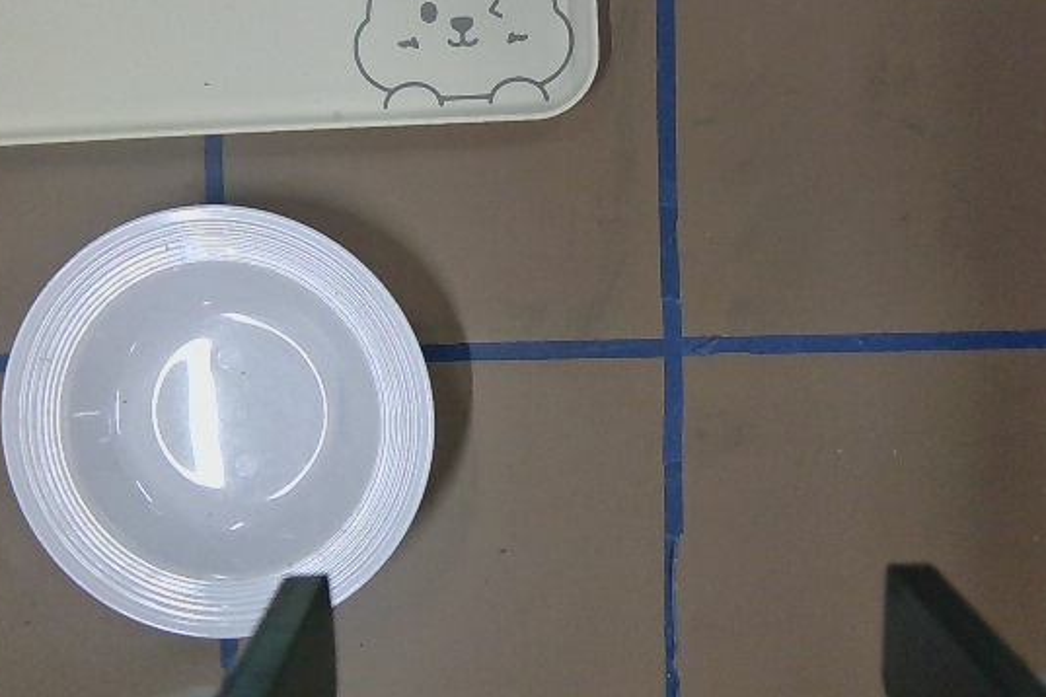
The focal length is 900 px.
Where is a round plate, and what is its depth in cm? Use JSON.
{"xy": [217, 394], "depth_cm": 48.0}
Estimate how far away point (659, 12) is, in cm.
47.1
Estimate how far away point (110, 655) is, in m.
0.494
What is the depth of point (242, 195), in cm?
48.1
